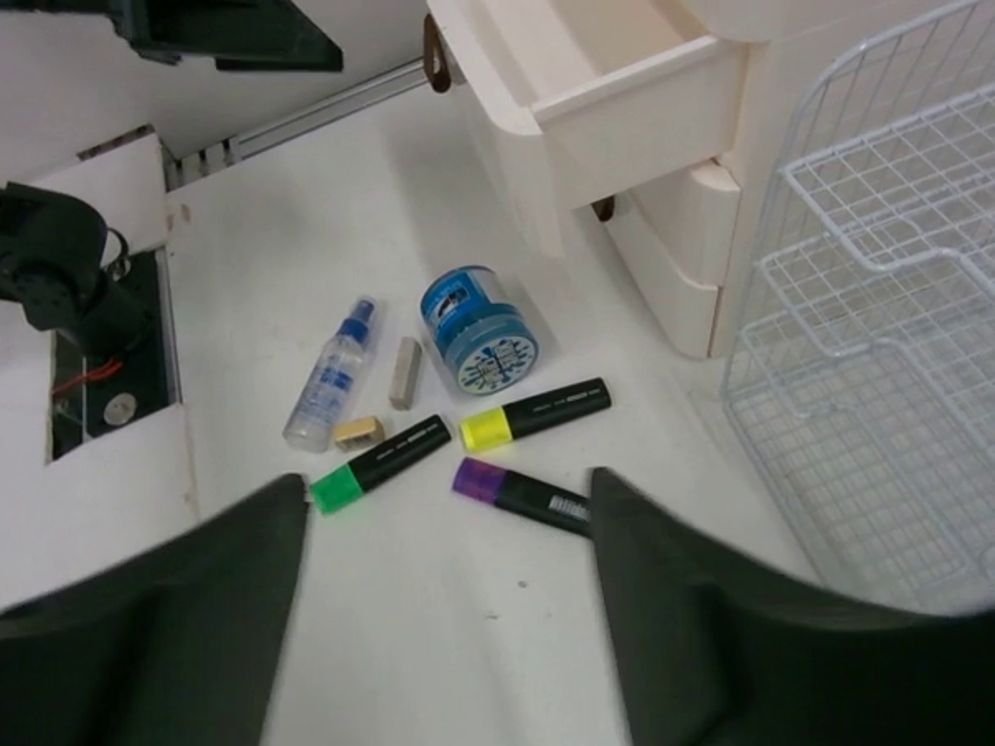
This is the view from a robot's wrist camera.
Would a small rightward step of the gripper, as seen by the wrist camera, shrink its side-to-side gap to the bottle at (340,363)?
No
When the gripper slides sideways to push the bottle at (340,363), which side of the gripper leads, right or left, from the camera's view?
Left
